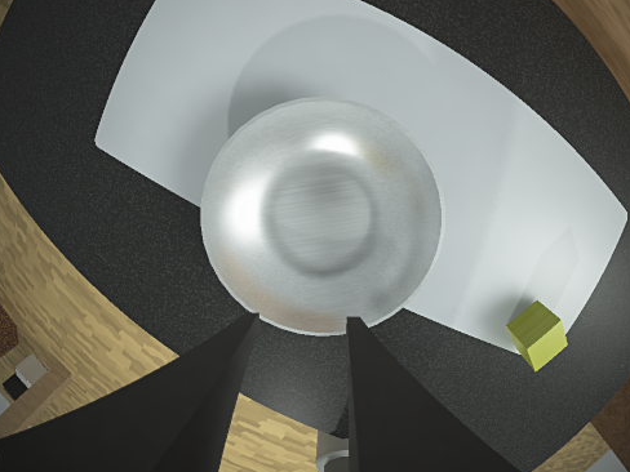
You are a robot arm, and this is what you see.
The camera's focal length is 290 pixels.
(1) What distance is point (300, 63) from the camera at (centimetres)? Format: JSON
Solution: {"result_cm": 20.1}
(2) depth of the block located at (537, 334)
Use centimetres. Format: JSON
Solution: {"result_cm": 21.4}
(3) please estimate depth for the bowl located at (323, 216)
Use centimetres. Format: JSON
Solution: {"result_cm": 23.0}
(4) How distant is point (307, 23) from the bowl located at (323, 216) (centimetres)? Format: JSON
Solution: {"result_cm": 15.9}
(5) camera distance: point (567, 351) less than point (132, 120)? Format: JSON
Solution: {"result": false}
(6) Which is nearest the camera out of point (551, 160) and point (262, 116)? Format: JSON
Solution: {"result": "point (262, 116)"}
(7) how far away is point (307, 23) from the camera in this shot
Use centimetres. Format: JSON
Solution: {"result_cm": 19.1}
(8) Can you tell how far point (332, 204) is from the camera (centimetres)? Format: JSON
Solution: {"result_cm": 22.7}
